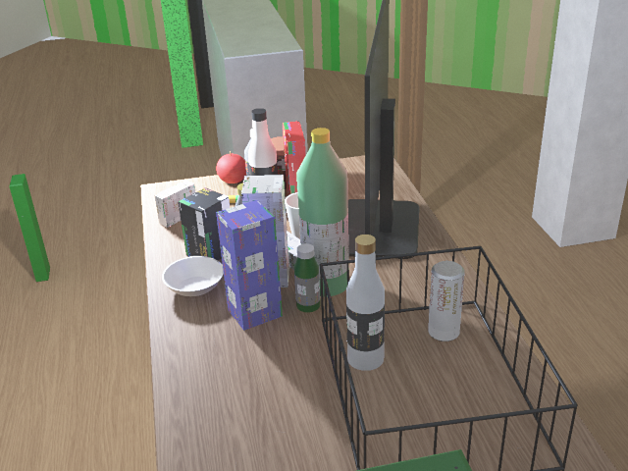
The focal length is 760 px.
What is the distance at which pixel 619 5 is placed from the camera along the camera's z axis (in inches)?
98.74

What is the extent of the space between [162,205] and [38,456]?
1.02 meters

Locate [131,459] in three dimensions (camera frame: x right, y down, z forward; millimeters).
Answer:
(-518, 639, 2156)

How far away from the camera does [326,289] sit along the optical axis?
1.21m

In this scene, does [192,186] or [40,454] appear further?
[40,454]

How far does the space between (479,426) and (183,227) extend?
0.69m

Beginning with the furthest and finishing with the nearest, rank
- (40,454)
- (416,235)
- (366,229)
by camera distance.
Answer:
(40,454), (416,235), (366,229)

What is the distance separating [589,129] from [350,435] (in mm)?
2005

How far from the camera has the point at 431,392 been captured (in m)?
1.18

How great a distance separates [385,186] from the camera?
4.930 ft

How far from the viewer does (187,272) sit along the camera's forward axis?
1461 mm

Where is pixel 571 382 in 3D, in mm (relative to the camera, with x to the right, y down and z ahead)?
(801, 456, 2354)

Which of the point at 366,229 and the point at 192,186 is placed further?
the point at 192,186

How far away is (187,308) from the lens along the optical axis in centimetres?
138.1

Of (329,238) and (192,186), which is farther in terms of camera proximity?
(192,186)

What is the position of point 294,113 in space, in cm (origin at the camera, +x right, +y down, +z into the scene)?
(-7.5, -47.6, 295.0)

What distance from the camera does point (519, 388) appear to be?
116.8cm

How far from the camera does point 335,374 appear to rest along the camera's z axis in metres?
1.21

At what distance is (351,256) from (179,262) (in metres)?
0.34

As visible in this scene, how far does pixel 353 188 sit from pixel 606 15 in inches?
52.31

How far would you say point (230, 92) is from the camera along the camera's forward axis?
2.85 metres

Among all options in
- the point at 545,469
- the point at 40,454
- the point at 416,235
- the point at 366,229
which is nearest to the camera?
the point at 545,469

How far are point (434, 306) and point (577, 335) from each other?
148.5cm
